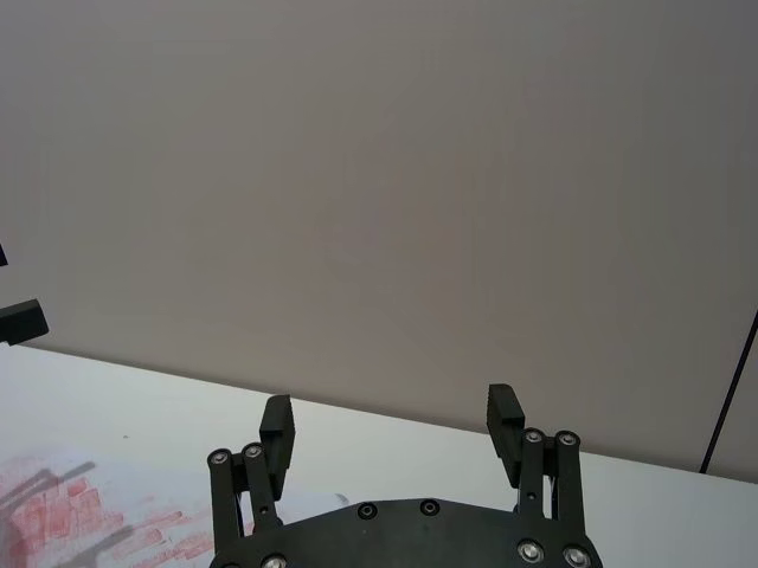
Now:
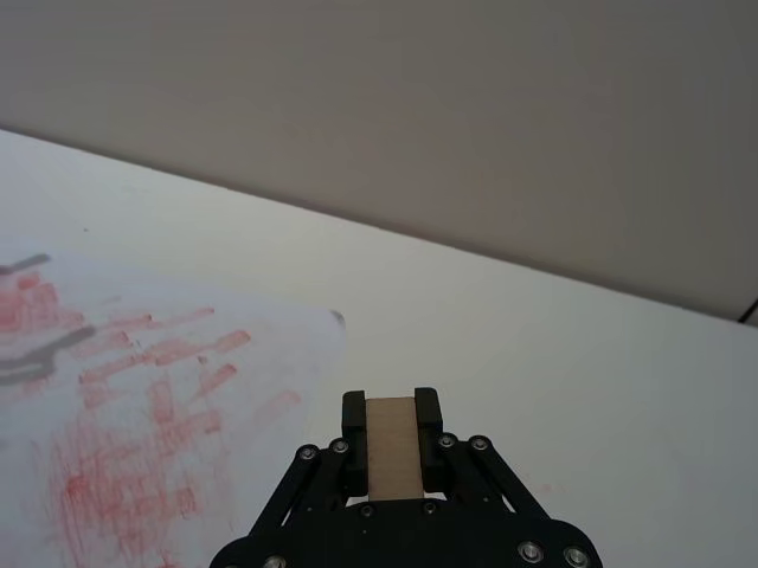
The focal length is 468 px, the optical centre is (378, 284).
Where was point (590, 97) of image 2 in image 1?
[524, 302]
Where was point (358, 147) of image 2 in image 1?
[352, 348]
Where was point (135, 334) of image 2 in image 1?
[167, 530]
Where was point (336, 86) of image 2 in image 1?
[332, 305]
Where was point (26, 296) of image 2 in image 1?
[74, 502]
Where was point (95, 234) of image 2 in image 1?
[134, 440]
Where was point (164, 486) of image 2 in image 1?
out of view
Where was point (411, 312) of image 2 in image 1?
[407, 490]
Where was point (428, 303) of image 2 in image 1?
[421, 480]
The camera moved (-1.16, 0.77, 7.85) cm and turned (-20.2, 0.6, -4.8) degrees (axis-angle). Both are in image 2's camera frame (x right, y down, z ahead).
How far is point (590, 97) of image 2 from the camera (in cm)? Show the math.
Same point in image 1: (524, 302)
Lens distortion: small
Corrected for the turn = (524, 302) rotated by (20.2, -0.6, 4.8) degrees = (530, 145)
Disparity in x = 530 - 590 = -60 px
Pixels from centre = 530 - 378 = 152 px
Depth = (focal length * move right - pixels from centre * move ahead) / disparity = (468 * (-1.16) - 152 * 7.85) / (-60) = (-542.88 - 1193.2) / (-60) = -1736.08 / (-60) = 28.9 cm
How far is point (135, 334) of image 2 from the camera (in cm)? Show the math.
Same point in image 1: (167, 530)
Lens distortion: small
Corrected for the turn = (167, 530) rotated by (20.2, -0.6, 4.8) degrees = (172, 330)
Disparity in x = 172 - 135 = 37 px
Pixels from centre = 172 - 378 = -206 px
Depth = (focal length * move right - pixels from centre * move ahead) / disparity = (468 * (-1.16) - (-206) * 7.85) / 37 = (-542.88 - (-1617.1)) / 37 = 1074.22 / 37 = 29.0 cm
